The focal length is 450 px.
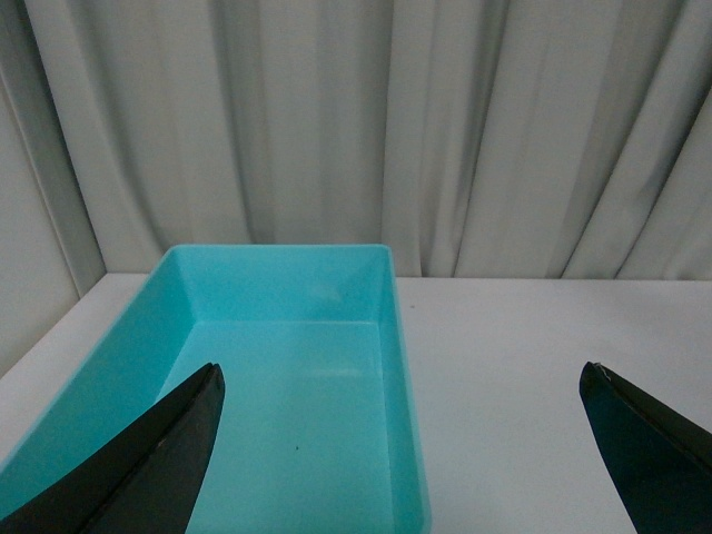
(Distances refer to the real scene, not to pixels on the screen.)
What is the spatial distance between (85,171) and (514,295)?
1.844ft

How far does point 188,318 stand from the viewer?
1.673 feet

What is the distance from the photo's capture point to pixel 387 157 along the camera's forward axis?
517 millimetres

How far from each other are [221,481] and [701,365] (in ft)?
1.643

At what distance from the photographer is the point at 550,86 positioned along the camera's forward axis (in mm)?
467

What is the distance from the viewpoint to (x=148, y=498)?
7.1 cm

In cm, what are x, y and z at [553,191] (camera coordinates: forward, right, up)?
(53.5, 24.0, 9.9)

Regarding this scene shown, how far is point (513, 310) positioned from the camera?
1.829 ft

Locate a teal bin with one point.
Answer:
[283,284]

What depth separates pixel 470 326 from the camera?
52.9 cm

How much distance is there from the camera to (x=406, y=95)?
0.472 m

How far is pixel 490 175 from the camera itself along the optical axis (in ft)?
1.725

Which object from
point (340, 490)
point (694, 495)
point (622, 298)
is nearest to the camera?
point (694, 495)

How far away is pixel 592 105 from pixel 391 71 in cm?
22.3

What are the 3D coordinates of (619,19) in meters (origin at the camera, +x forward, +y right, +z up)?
(0.442, 0.265, 0.255)

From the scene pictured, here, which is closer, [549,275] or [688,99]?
[688,99]

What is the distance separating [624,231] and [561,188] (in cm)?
12.2

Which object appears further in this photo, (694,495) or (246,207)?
(246,207)
